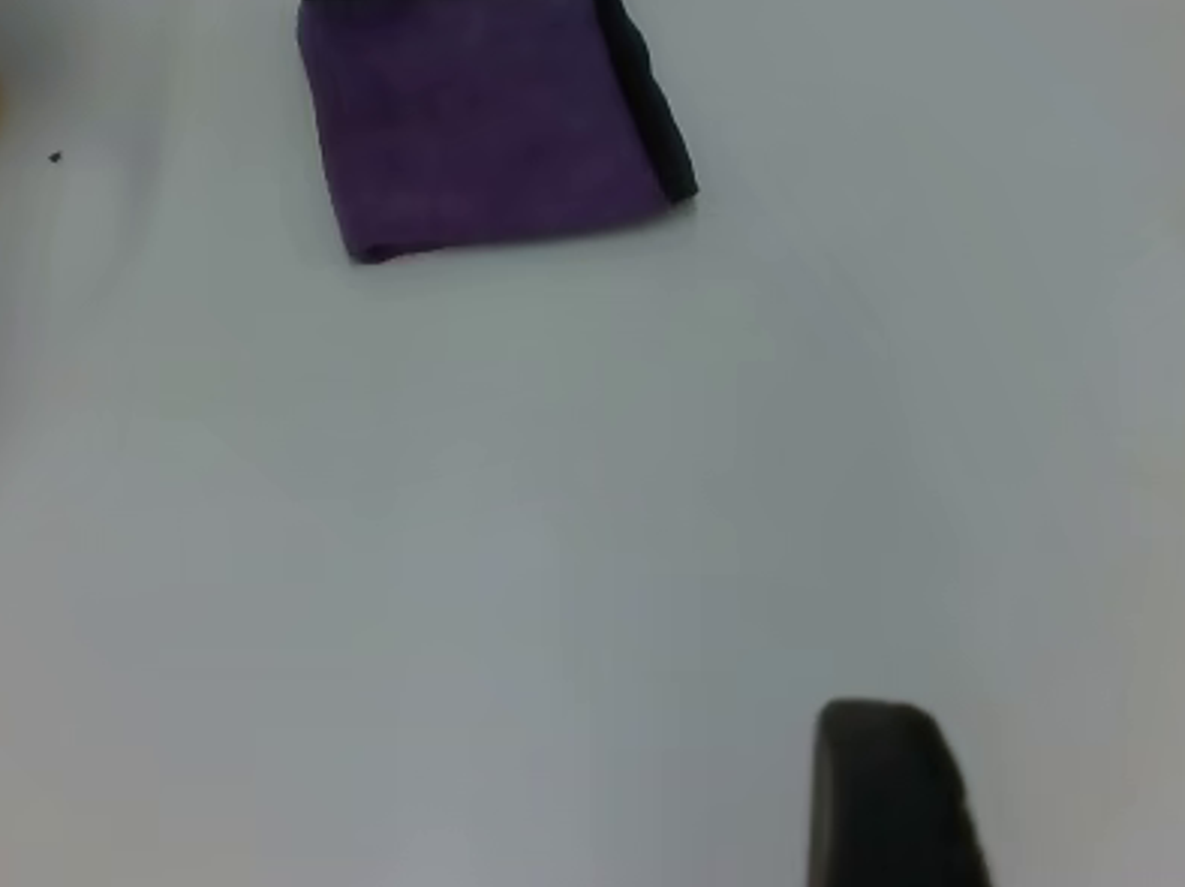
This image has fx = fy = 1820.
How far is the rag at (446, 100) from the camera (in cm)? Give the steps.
Actual size ≈ 11.0 cm
Edge pixels: (318, 127), (648, 60)
Apparent size = sqrt((648 - 318)^2 + (127 - 60)^2) = 337 px
Distance = focal length * actual size / apparent size = 1820 * 11.0 / 337 = 59.4 cm
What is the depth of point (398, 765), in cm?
48.2
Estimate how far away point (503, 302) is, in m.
0.56
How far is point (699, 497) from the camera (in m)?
0.52
